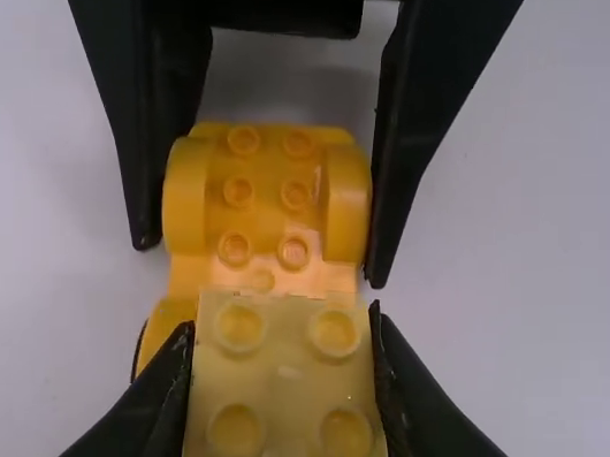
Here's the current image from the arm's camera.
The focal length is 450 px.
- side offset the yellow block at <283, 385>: Right 3 mm
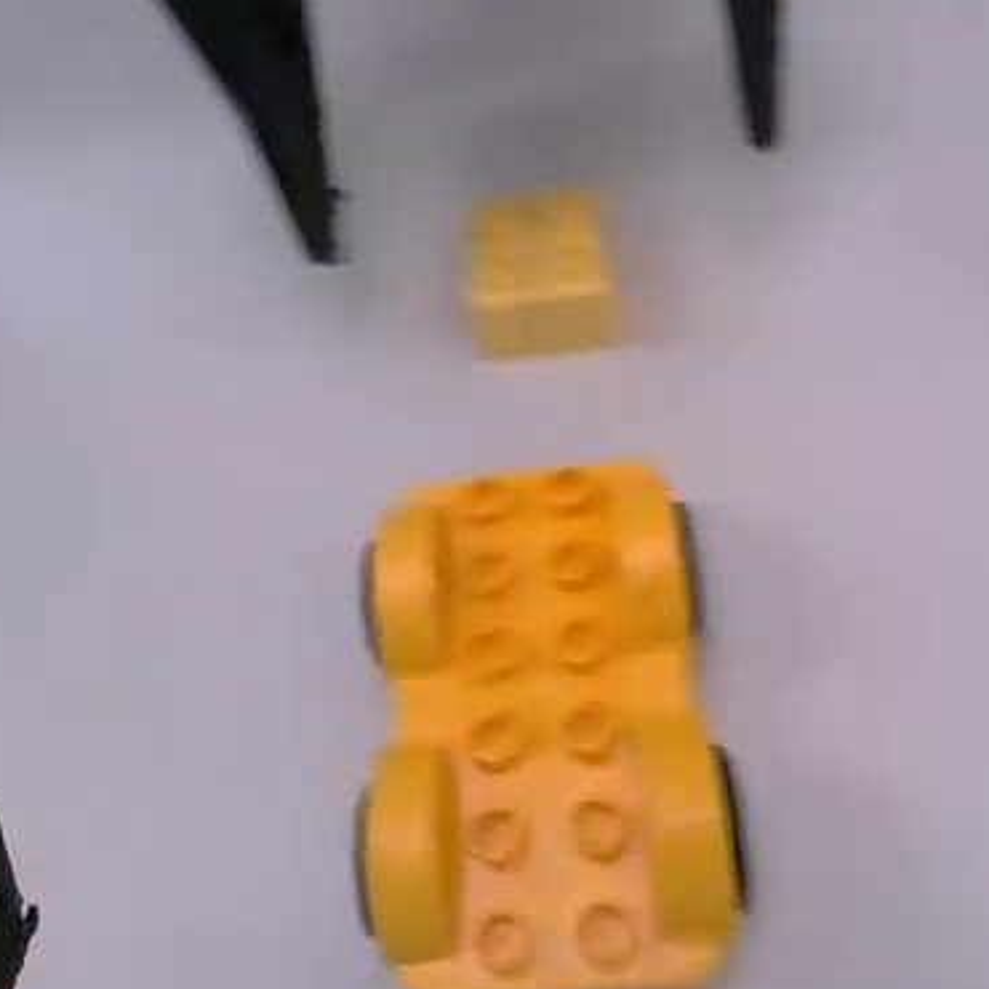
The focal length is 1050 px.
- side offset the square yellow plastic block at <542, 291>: Right 4 mm
